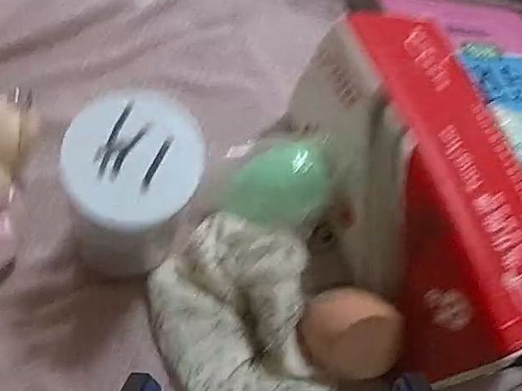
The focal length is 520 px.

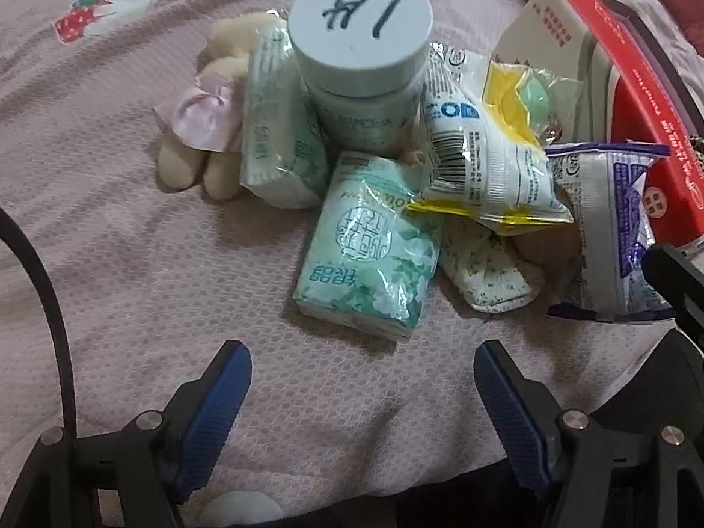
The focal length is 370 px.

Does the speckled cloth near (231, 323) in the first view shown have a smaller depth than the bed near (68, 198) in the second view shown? no
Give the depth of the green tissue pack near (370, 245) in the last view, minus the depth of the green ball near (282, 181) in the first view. -89 mm
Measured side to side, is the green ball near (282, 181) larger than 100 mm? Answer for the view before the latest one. no
